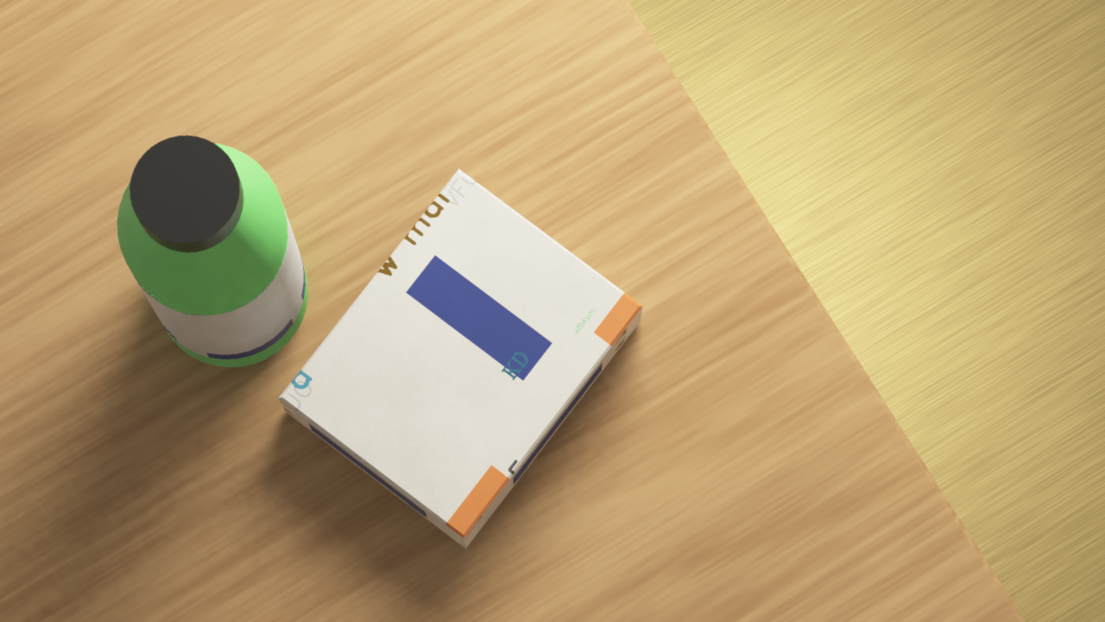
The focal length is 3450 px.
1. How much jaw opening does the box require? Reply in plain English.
7.3 centimeters or so.
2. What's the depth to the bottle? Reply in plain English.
Close to 95.6 centimeters.
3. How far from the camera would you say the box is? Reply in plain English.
105.2 centimeters.
